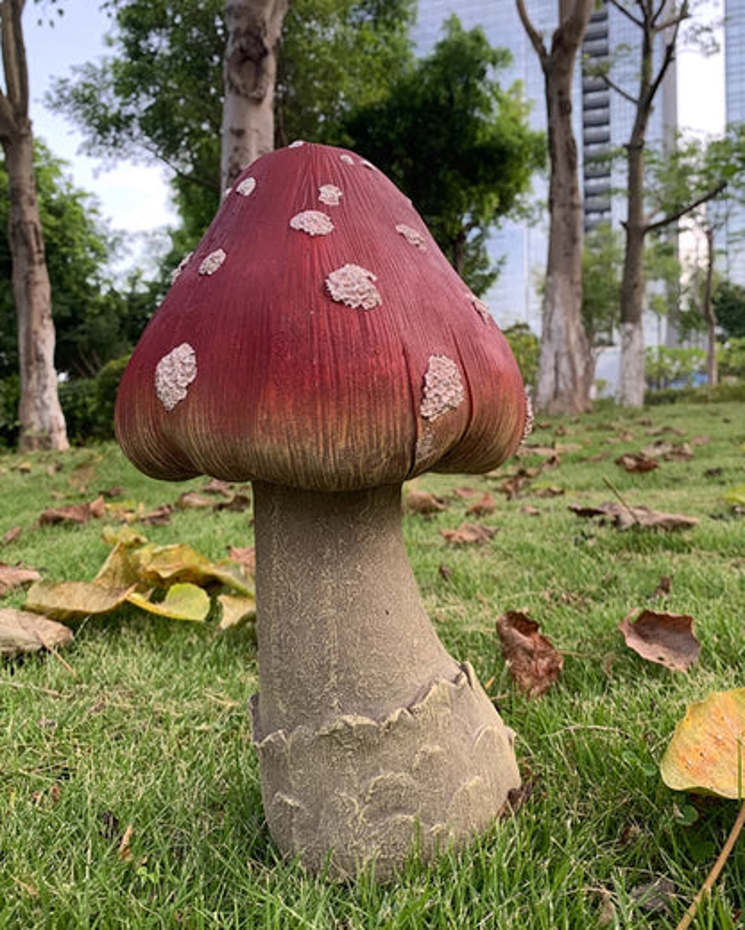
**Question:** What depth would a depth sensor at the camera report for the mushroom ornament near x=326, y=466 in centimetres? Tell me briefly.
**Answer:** The mushroom ornament near x=326, y=466 has a depth from the camera of 47.7 cm.

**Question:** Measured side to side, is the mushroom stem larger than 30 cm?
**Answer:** no

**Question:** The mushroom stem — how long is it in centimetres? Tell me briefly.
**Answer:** End to end, the mushroom stem spans about 19.9 cm.

